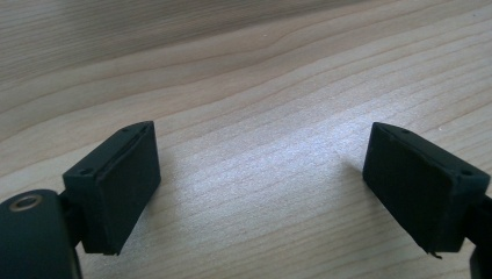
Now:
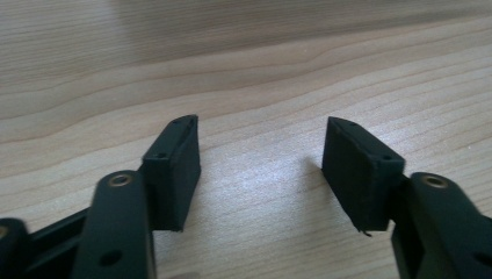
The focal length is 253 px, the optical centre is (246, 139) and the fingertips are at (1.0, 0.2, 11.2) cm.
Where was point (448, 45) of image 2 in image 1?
[420, 18]
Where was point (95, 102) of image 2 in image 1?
[37, 110]
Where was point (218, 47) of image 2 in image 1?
[170, 38]
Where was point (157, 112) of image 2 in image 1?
[103, 115]
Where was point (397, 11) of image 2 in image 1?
out of view
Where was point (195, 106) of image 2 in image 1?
[144, 106]
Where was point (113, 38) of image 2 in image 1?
[56, 38]
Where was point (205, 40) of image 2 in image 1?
[157, 32]
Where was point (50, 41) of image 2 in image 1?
out of view
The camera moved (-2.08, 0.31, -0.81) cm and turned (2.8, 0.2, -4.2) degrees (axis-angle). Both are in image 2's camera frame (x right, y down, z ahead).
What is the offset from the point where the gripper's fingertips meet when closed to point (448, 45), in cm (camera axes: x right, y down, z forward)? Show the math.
Same point in image 1: (420, 18)
Lens distortion: small
Without the rotation = (420, 18) rotated by (-2.8, -0.2, 4.2) degrees = (423, 46)
Shift in x = 423 - 448 = -25 px
Pixels from centre = 423 - 246 = 177 px
Depth = (focal length * move right - pixels from centre * move ahead) / shift = (253 * (-2.08) - 177 * (-0.81)) / (-25) = (-526.24 - (-143.37)) / (-25) = -382.87 / (-25) = 15.3 cm
Right of the camera: about 12.4 cm
Down from the camera: about -5.7 cm
From the fingertips = (right, down, depth) - fingertips = (12.4, -5.7, 15.3) - (1.0, 0.2, 11.2) = (11.4, -5.9, 4.1) cm
Would the fingertips close on that exact spot? no
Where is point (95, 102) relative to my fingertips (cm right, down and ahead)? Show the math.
Same point in image 1: (37, 110)
Lens distortion: small
Without the rotation = (37, 110) rotated by (-2.8, -0.2, 4.2) degrees = (39, 107)
Shift in x = 39 - 95 = -56 px
Pixels from centre = 39 - 246 = -207 px
Depth = (focal length * move right - pixels from centre * move ahead) / shift = (253 * (-2.08) - (-207) * (-0.81)) / (-56) = (-526.24 - 167.67) / (-56) = -693.91 / (-56) = 12.4 cm
Right of the camera = (x - centre x) * depth / focal length = (95 - 246) * 12.4 / 253 = -7.4 cm
Down from the camera = (y - centre y) * depth / focal length = (102 - 139) * 12.4 / 253 = -1.8 cm
From the fingertips = (right, down, depth) - fingertips = (-7.4, -1.8, 12.4) - (1.0, 0.2, 11.2) = (-8.4, -2.0, 1.2) cm
Would the fingertips close on that exact spot? no
